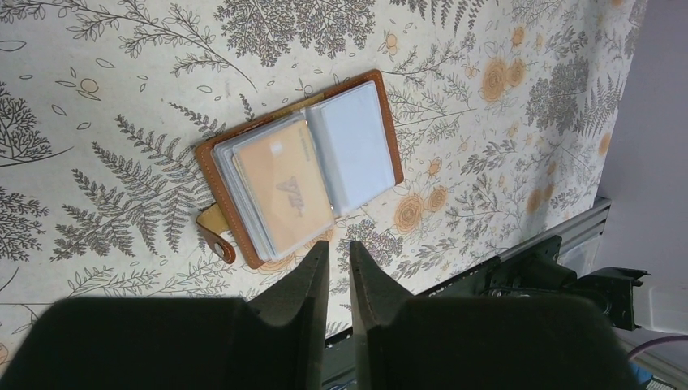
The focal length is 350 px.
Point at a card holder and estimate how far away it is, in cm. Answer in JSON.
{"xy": [223, 211], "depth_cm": 23.9}
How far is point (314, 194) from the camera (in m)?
0.265
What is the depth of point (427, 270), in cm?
40.5
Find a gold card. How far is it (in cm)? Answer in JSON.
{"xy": [278, 166], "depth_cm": 24.0}
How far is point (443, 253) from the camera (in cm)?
41.3
